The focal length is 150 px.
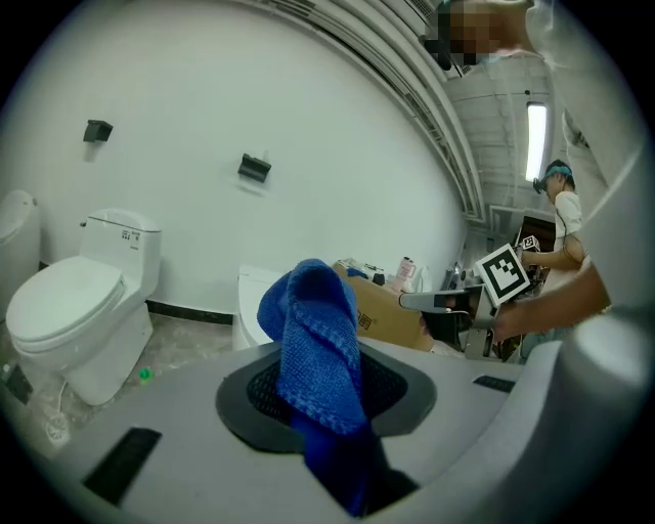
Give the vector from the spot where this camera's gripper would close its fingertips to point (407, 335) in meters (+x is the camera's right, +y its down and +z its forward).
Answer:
(0.405, 0.309, 0.571)

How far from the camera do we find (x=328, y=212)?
3.736ft

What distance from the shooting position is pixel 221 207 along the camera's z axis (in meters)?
0.780

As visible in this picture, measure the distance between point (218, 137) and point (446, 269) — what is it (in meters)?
4.175

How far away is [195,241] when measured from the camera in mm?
755

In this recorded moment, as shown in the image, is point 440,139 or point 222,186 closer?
point 222,186

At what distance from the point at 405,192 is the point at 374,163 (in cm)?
57.7

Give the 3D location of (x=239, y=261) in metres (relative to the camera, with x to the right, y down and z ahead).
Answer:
(-0.553, -0.010, 0.926)

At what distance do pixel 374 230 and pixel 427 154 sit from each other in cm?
145.5

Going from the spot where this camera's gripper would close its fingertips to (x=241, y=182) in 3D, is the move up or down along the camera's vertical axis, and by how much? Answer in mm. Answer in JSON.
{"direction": "up", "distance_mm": 533}

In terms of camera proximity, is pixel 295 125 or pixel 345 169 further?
pixel 345 169

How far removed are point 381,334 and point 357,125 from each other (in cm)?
157.3

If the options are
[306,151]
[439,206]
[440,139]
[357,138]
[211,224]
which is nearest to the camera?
[211,224]

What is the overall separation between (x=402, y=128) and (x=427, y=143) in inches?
23.53

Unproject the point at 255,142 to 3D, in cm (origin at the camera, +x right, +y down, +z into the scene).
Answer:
(-42.4, -73.0, 74.7)

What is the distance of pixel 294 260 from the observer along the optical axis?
1.116 meters

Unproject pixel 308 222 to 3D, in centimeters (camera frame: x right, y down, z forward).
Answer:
(-12.2, -29.2, 108.6)

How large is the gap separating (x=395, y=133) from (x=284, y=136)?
1.202 metres

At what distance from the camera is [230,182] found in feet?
2.502

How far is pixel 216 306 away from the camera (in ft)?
3.007

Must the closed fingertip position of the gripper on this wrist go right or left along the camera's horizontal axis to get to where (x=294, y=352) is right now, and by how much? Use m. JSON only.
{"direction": "left", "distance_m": 0.022}

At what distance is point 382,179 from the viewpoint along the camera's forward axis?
1.315 m

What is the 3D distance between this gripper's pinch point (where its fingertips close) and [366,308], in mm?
859

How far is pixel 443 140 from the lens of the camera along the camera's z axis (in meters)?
1.429

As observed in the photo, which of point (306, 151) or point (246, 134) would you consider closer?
point (246, 134)

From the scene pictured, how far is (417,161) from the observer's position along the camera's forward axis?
150.8 cm

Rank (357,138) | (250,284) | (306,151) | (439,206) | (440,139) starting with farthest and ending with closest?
(439,206) → (440,139) → (357,138) → (306,151) → (250,284)
